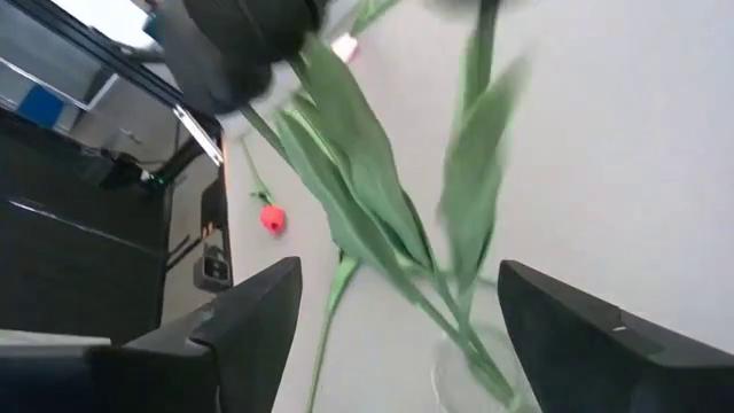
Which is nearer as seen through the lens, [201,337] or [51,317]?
[201,337]

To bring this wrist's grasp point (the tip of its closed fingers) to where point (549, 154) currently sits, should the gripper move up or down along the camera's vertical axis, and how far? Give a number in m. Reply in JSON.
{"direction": "up", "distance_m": 0.068}

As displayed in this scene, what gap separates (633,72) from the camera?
331 mm

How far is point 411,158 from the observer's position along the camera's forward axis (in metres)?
0.449

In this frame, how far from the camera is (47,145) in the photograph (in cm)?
73.4

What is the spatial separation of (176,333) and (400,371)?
0.313m

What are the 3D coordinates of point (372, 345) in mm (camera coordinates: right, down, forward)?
(3, 138, 370)

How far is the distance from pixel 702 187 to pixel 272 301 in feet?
1.043

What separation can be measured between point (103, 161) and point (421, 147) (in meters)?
0.725

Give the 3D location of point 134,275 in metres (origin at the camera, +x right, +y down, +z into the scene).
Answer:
(-1.496, 0.435, 2.356)

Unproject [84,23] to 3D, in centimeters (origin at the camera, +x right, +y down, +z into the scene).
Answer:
(-49.9, -32.3, 64.5)

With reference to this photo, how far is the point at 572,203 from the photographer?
12.29 inches

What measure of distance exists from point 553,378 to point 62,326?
8.139ft

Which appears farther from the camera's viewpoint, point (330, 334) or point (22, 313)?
point (22, 313)

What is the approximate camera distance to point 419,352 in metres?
0.337

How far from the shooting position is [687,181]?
26.9cm

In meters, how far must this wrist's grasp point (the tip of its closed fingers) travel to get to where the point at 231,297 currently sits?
0.051

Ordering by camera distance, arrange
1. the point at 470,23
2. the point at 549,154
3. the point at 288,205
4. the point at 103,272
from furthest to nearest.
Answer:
1. the point at 103,272
2. the point at 288,205
3. the point at 470,23
4. the point at 549,154

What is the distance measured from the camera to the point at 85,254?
7.224ft

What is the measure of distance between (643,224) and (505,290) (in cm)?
24.0

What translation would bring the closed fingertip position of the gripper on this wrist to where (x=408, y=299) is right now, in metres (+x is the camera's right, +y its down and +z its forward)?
(0.028, 0.070, 0.248)

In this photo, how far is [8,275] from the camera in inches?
72.70

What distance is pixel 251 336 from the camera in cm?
7.0

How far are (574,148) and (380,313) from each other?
0.242 metres

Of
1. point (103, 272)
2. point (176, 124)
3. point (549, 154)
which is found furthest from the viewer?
point (176, 124)

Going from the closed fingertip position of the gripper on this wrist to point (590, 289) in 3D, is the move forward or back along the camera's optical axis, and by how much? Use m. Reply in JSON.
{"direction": "forward", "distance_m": 0.168}

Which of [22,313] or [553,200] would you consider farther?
[22,313]
